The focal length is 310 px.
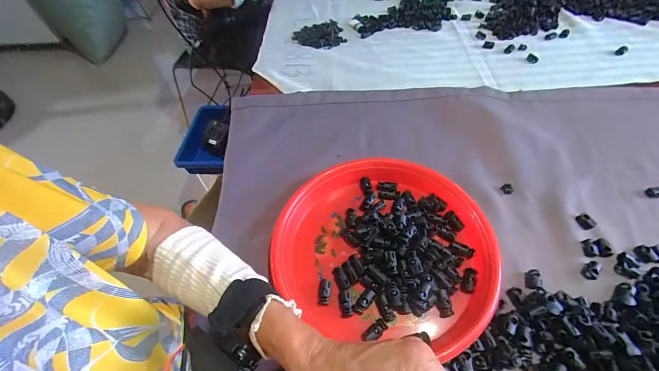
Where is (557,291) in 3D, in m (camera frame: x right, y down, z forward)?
(0.251, 0.117, 0.346)

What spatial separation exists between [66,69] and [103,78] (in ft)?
0.527

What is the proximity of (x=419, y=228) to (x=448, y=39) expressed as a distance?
47.2 cm

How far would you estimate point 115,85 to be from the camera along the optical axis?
1.641 meters

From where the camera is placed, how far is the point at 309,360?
0.685ft

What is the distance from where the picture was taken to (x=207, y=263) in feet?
0.905

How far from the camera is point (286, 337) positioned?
0.221 metres

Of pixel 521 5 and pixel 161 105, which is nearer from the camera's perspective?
pixel 521 5

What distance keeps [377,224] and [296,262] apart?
110 mm

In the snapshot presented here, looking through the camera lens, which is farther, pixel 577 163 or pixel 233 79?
pixel 233 79

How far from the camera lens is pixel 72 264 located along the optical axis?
0.215 meters

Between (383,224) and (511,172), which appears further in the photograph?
(511,172)

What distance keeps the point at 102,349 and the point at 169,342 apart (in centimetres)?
9.0

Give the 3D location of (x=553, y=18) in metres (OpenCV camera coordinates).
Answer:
(0.473, -0.352, 0.663)

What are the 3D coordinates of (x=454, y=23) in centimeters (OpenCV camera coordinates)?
(27.8, -35.9, 69.9)

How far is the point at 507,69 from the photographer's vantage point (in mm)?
587

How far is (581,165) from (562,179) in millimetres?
43

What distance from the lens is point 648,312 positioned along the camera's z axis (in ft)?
1.033

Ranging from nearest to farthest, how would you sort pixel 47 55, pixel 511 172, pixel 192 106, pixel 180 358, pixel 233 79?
pixel 180 358, pixel 511 172, pixel 192 106, pixel 233 79, pixel 47 55

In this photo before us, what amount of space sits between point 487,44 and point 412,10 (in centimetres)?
18.7

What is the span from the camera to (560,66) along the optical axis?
23.06 inches

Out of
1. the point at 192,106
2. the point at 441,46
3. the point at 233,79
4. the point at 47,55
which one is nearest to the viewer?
the point at 441,46

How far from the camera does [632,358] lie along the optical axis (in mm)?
278
